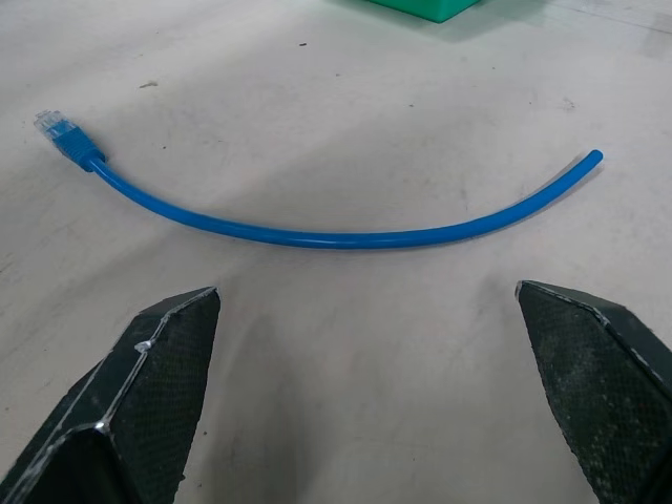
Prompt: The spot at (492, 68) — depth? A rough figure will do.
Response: I'd estimate 7 inches.

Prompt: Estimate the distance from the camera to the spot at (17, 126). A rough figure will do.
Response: I'd say 7 inches.

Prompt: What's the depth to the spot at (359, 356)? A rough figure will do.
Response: The depth is 4 inches.

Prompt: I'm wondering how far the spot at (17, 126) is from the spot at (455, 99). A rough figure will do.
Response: Just about 7 inches.

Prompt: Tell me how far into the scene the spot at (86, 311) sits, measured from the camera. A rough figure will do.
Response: It's 4 inches away.

